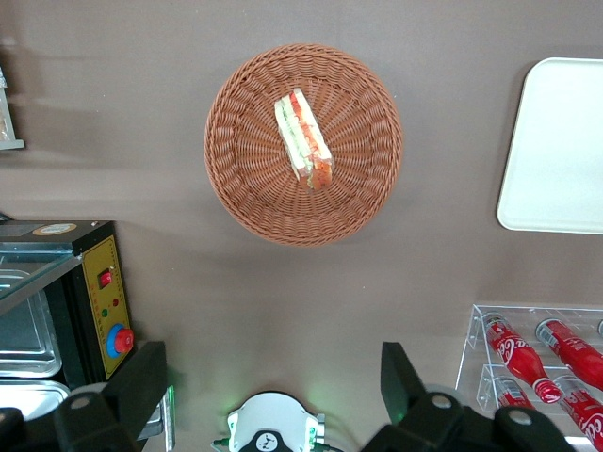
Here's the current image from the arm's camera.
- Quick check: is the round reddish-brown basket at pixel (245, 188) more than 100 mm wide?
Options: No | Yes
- Yes
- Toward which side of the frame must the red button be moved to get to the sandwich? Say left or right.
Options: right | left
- right
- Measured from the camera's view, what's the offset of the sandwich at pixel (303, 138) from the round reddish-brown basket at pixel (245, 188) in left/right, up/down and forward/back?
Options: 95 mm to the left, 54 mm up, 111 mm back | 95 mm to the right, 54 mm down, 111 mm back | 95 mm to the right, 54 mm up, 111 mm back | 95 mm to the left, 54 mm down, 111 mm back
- 95 mm to the right, 54 mm up, 111 mm back
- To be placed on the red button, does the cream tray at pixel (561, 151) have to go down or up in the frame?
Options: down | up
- down
